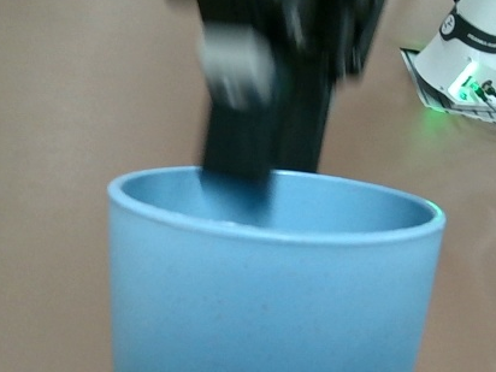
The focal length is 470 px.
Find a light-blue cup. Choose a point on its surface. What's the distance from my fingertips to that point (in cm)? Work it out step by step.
Where the fingertips would meet: pixel (270, 361), depth ≈ 16.4 cm
Light-blue cup: pixel (267, 311), depth ≈ 8.7 cm
Ahead = object depth - fingertip depth = 8.7 - 16.4 = -7.7 cm
Right of the fingertips ≈ 0.4 cm
Down from the fingertips ≈ -3.9 cm
Total distance = √(ahead² + right² + down²) = √((-7.7)² + 0.4² + (-3.9)²) = 8.6 cm
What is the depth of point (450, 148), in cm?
83.3
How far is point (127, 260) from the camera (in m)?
0.096
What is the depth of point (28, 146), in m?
0.543
